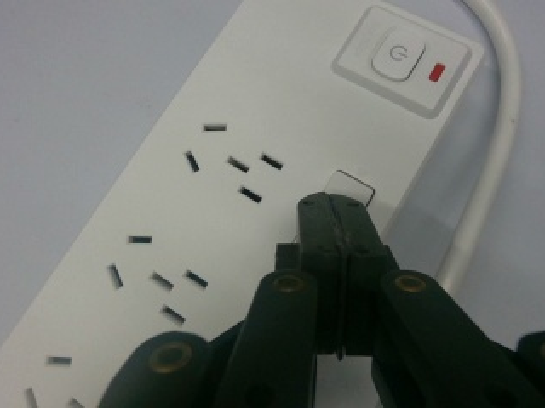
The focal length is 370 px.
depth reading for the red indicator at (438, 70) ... 12 cm.
